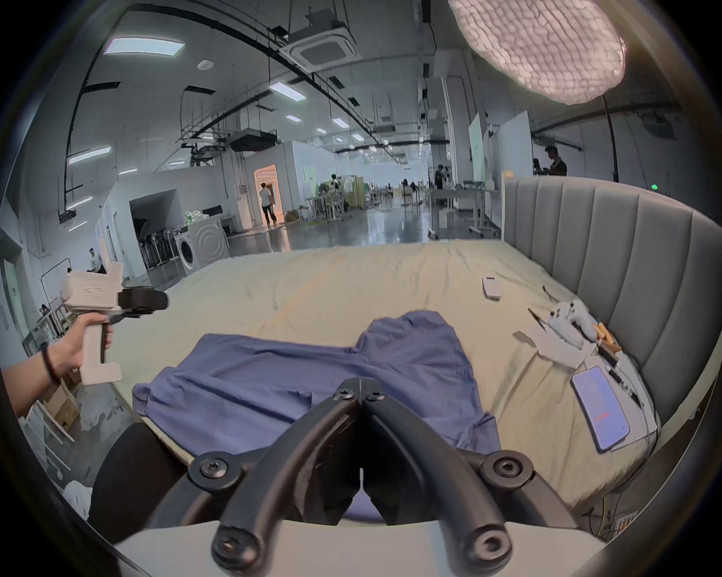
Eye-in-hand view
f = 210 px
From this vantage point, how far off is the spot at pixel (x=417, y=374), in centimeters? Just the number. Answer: 33.3
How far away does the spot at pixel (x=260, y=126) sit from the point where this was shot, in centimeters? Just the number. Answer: 531.9
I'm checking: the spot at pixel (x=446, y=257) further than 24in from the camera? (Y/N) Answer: Y
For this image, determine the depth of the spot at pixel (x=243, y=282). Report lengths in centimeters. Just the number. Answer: 86.4
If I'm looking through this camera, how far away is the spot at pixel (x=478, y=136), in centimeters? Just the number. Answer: 285.7
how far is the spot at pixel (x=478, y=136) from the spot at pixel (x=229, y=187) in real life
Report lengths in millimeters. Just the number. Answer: 7611
